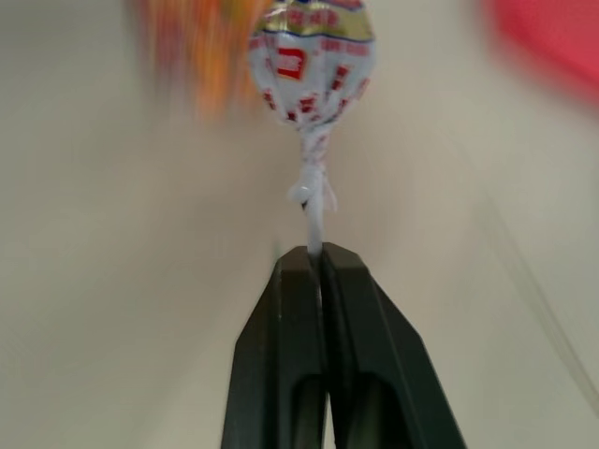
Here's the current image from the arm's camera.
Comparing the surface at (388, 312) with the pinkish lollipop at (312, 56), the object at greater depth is the pinkish lollipop at (312, 56).
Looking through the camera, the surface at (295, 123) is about 11 centimeters away.
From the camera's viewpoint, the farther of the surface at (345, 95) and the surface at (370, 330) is the surface at (345, 95).
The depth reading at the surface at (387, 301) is 7 centimeters.
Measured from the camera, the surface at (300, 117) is 11 centimeters away.
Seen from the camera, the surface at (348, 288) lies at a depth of 7 centimeters.
